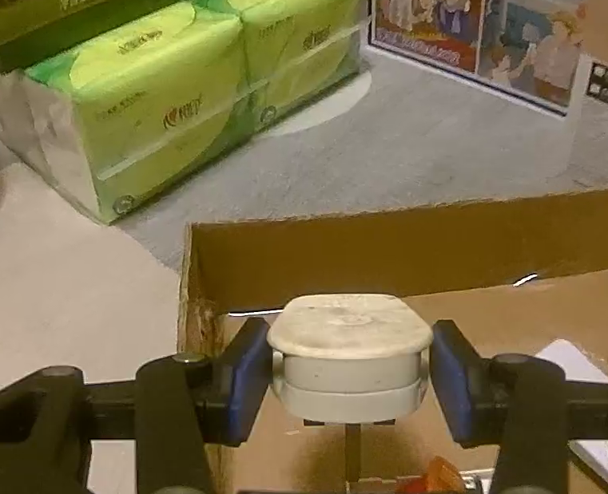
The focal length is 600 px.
which one is more distant point <263, 458> or point <42, 250>
Point <42, 250>.
is the camera less than 20cm away from point <188, 428>
Answer yes or no.
Yes.
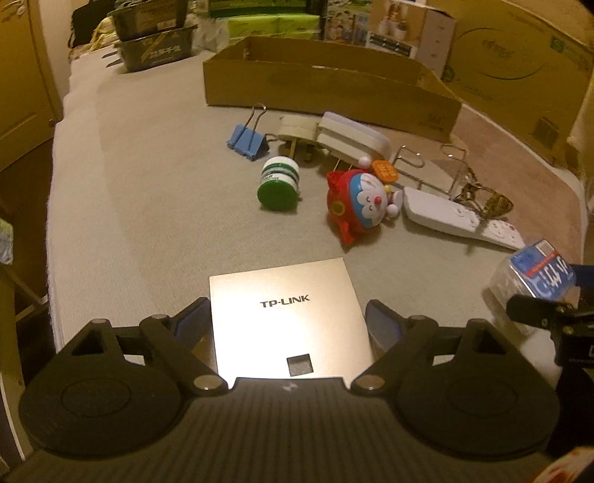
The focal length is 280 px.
which one is more distant point <380, 120> or point <287, 302>
Point <380, 120>.
is the camera less than 20cm away from point <225, 67>
Answer yes or no.
No.
